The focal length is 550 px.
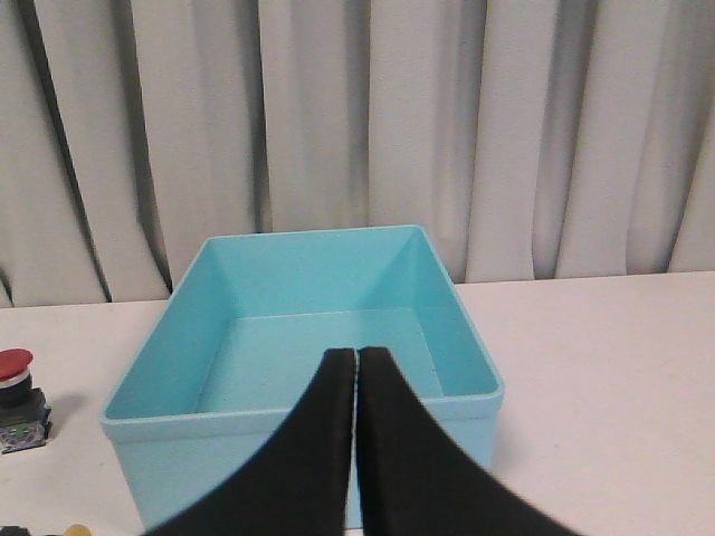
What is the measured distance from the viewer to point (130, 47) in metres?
0.573

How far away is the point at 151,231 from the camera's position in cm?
65.7

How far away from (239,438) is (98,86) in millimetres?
413

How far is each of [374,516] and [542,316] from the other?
58.5cm

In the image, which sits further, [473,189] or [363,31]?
[473,189]

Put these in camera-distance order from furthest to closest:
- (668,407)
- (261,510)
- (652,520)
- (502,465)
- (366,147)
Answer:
(366,147) → (668,407) → (502,465) → (652,520) → (261,510)

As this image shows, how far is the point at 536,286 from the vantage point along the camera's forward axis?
0.684 m

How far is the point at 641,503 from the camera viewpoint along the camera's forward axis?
38.6 centimetres

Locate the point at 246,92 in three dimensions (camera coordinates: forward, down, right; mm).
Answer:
(576, -170, -113)

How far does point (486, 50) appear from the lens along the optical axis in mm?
557

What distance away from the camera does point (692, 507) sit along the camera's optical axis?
1.247 feet

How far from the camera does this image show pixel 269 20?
532mm

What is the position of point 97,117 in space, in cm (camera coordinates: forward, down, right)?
(57.3, -14.2, -26.5)

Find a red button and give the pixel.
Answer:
(15, 363)

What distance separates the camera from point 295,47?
1.803ft

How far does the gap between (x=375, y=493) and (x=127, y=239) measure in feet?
2.042

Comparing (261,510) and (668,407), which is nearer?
(261,510)

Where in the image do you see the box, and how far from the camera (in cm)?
(223, 458), 33.2 cm

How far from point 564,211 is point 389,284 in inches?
9.09
